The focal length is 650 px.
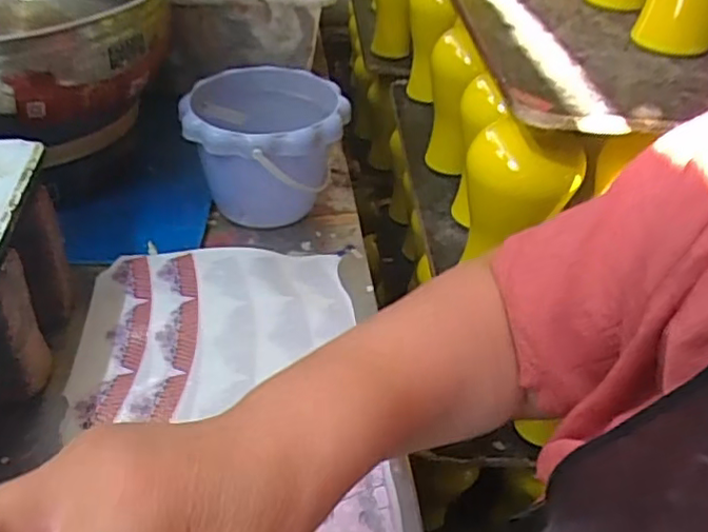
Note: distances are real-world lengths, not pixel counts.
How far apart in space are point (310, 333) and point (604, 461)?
0.305m

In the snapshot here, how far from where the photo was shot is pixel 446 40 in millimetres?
860

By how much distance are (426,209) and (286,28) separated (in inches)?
11.09

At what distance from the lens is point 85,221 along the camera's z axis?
2.062 ft

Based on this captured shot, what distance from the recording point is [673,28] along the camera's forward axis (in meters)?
0.671

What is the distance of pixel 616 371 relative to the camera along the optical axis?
0.972 ft

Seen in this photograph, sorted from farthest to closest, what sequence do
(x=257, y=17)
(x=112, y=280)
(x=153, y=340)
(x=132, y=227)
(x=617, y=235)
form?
1. (x=257, y=17)
2. (x=132, y=227)
3. (x=112, y=280)
4. (x=153, y=340)
5. (x=617, y=235)

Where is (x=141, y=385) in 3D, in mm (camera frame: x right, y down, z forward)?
(-167, 93, 484)

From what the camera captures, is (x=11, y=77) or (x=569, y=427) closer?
(x=569, y=427)

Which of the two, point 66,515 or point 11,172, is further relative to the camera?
point 11,172

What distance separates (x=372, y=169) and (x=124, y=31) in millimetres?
983

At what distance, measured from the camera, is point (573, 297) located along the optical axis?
31.6 cm

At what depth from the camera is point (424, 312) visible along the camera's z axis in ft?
1.115

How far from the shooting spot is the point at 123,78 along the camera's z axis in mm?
585

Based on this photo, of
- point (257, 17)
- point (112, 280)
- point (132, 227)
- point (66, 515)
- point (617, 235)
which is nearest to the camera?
point (66, 515)

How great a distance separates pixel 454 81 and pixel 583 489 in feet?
2.374

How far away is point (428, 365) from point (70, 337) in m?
0.355

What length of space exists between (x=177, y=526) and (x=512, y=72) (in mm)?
531

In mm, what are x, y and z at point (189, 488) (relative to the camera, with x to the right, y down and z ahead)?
(-50, 67, 184)

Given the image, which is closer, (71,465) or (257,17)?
(71,465)

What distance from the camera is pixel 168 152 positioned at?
0.787 meters

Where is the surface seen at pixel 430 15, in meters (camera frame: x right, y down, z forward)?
(0.110, -0.381, 1.084)

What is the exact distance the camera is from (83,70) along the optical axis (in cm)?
54.5
